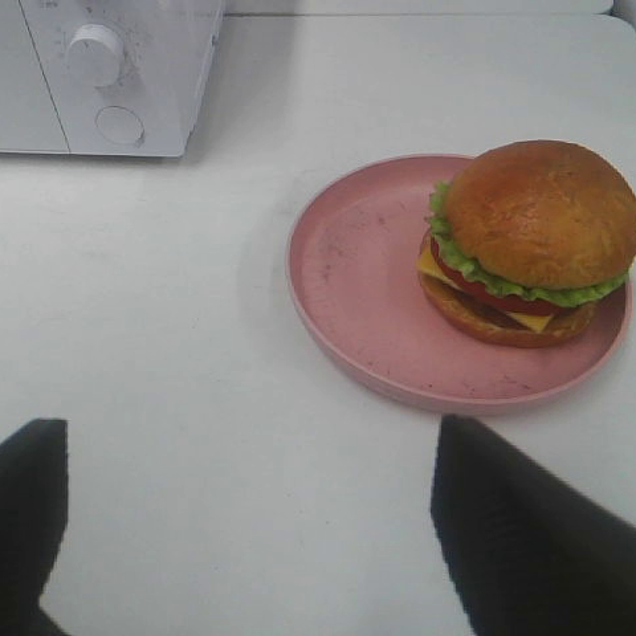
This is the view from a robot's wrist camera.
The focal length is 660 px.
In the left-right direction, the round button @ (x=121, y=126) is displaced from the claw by 9.1 centimetres left.
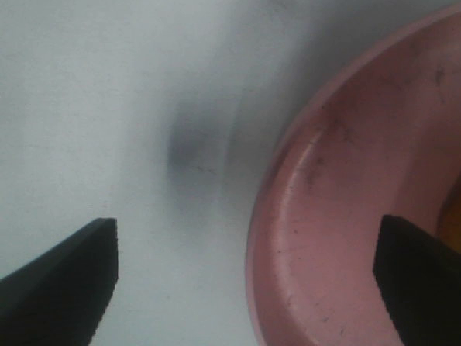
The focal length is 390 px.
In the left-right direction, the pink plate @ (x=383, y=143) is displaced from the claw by 6.0 centimetres right.
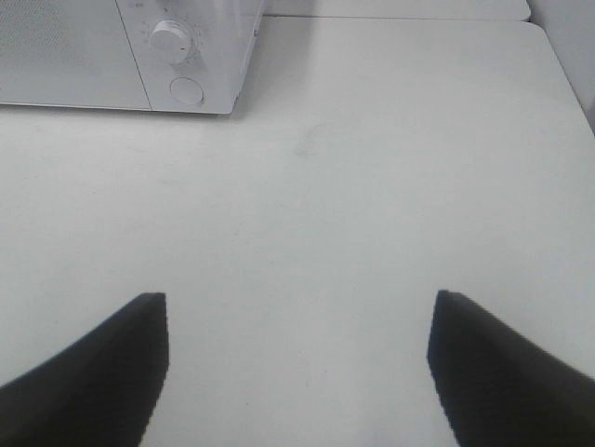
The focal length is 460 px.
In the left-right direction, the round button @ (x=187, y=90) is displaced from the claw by 11.1 centimetres left.
